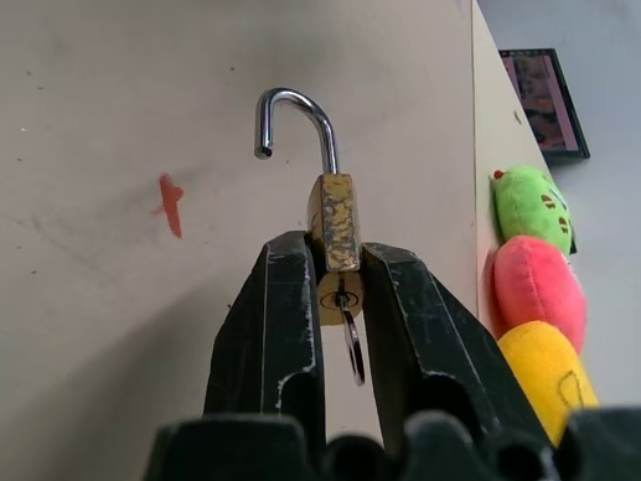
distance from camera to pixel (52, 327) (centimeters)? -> That's 9.7 cm.
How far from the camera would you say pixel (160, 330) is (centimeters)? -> Approximately 11.8 cm.
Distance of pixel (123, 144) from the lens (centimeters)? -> About 12.1 cm.
